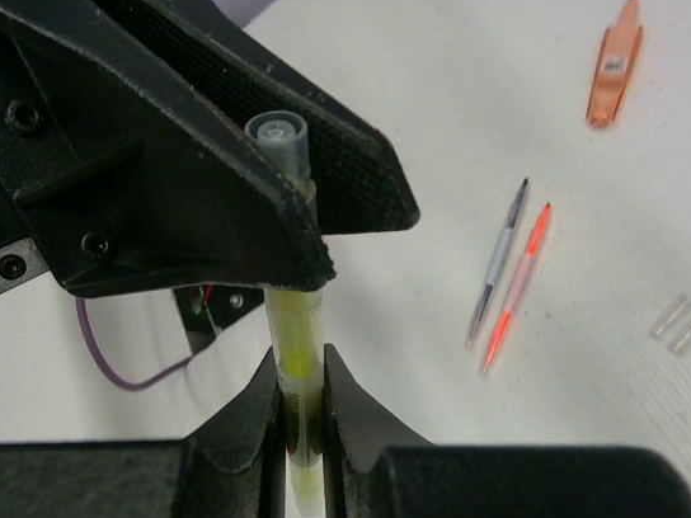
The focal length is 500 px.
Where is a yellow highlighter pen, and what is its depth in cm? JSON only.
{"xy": [295, 328], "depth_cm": 9.7}
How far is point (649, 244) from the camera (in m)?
0.352
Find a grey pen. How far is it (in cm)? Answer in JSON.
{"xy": [499, 260], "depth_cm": 39.4}
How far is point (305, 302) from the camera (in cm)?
9.4
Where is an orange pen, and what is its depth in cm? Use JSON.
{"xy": [517, 290], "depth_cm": 38.3}
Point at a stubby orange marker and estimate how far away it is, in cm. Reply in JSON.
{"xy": [609, 61], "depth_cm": 38.4}
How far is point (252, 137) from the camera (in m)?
0.083
